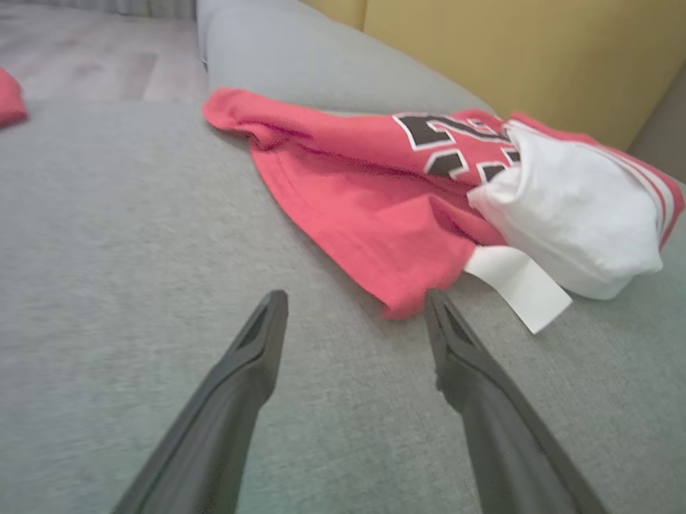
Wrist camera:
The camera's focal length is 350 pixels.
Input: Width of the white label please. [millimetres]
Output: 25
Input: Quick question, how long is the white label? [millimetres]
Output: 52
